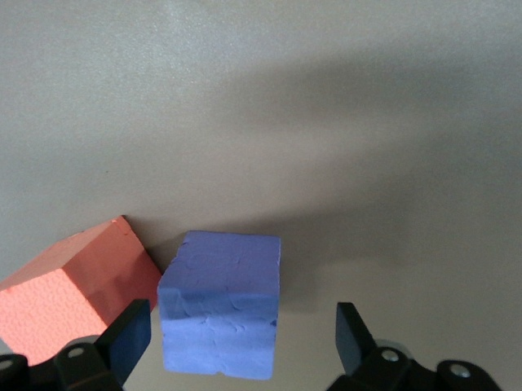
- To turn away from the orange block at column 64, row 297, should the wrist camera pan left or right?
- right
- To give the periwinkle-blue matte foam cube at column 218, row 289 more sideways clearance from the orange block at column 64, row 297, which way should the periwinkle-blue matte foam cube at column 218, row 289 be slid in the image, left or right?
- right
